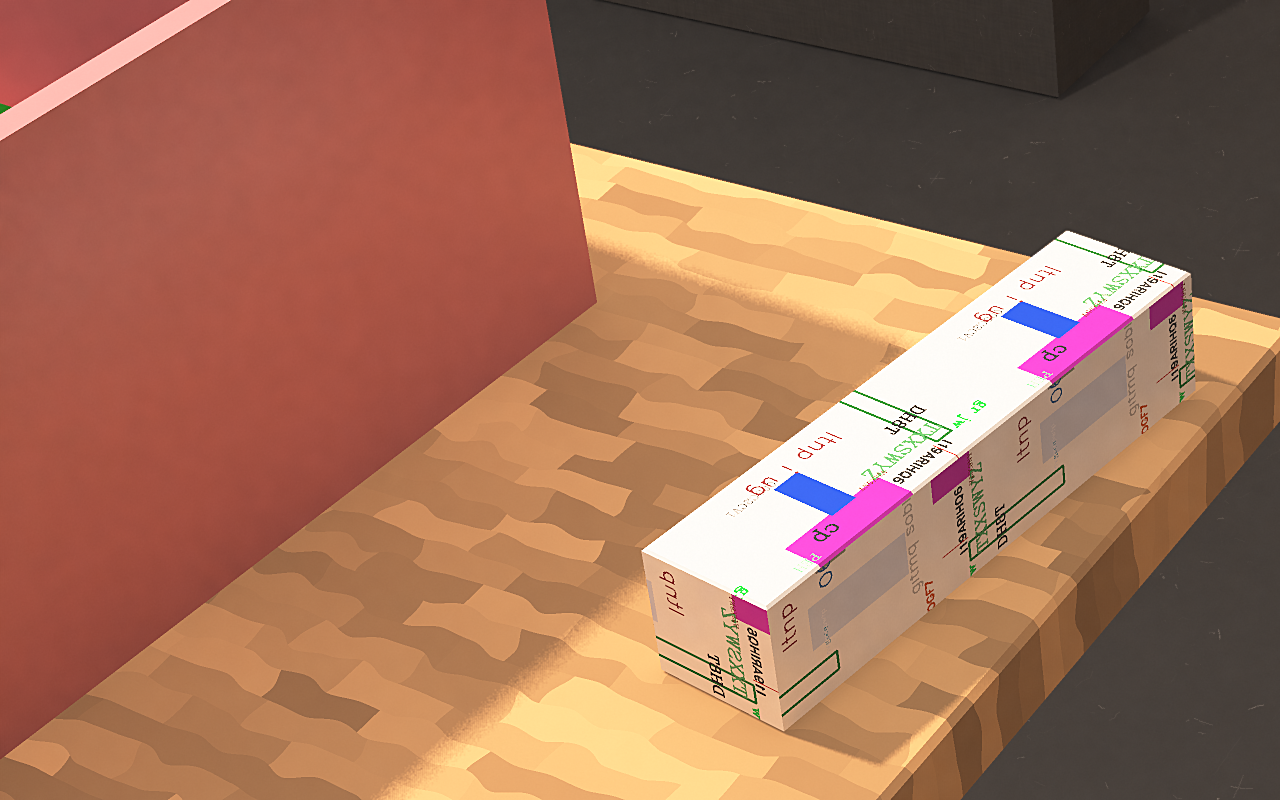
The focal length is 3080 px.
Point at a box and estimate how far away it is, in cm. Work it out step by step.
Location: (919, 477)
Edge pixels: (857, 388), (995, 555)
Size in pixels = sqrt((995 - 857)**2 + (555 - 388)**2) = 217 px
True size ~ 6.1 cm
Depth = focal length * true size / size in pixels = 3080 * 6.1 / 217 = 86.6 cm
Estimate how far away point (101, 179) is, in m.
0.83
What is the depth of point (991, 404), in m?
0.86
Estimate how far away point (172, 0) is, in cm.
105.9
